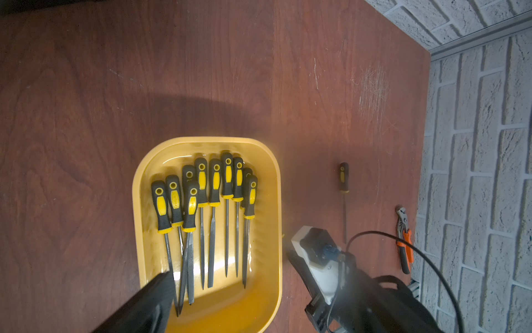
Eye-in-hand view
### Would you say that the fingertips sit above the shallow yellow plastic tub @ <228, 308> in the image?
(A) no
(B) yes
(B) yes

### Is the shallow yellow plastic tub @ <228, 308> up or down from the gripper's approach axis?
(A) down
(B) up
(A) down

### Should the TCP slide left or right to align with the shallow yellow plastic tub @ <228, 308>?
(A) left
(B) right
(A) left

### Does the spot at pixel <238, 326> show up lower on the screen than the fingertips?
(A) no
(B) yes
(B) yes

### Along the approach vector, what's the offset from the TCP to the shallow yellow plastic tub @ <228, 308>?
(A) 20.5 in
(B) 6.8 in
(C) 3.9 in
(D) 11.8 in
(C) 3.9 in

